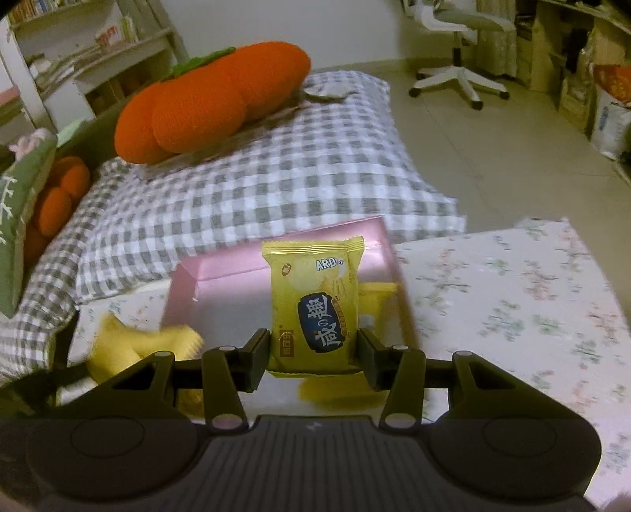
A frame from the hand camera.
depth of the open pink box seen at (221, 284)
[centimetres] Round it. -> Approx. 36 cm
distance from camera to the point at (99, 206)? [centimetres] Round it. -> Approx. 50 cm
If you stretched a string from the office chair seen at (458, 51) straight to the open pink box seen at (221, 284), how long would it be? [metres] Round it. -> Approx. 1.65 m
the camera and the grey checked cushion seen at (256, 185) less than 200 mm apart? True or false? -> False
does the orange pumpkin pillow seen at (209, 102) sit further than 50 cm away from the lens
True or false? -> False
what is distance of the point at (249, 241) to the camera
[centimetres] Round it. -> Approx. 33 cm
